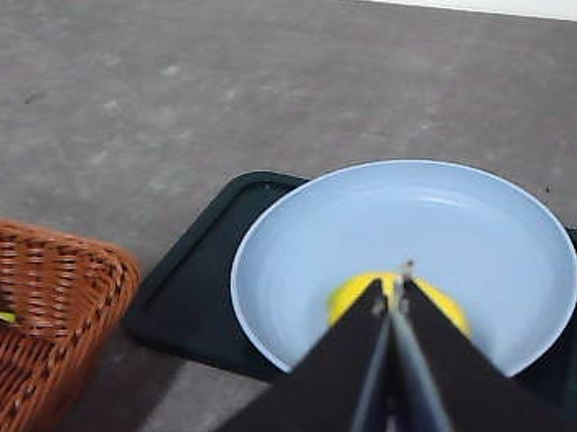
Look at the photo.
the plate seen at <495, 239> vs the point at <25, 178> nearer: The plate seen at <495, 239>
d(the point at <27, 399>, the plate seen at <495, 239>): 0.27 metres
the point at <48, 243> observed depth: 0.43 metres
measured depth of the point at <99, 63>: 0.74 metres
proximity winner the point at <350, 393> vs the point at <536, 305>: The point at <350, 393>
